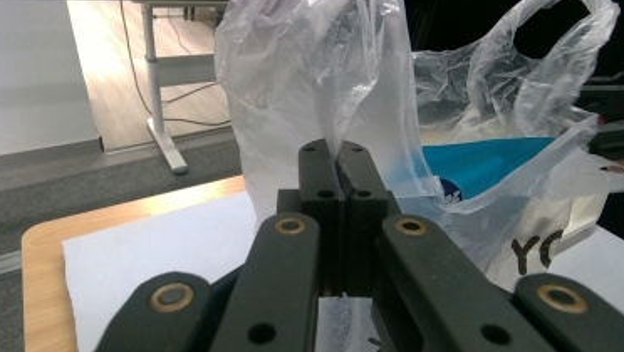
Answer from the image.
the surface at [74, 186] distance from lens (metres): 1.44
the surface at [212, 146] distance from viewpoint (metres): 1.85
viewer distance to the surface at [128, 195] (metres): 1.45
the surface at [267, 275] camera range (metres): 0.06
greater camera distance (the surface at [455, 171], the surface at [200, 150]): surface at [200, 150]
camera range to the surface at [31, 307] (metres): 0.37
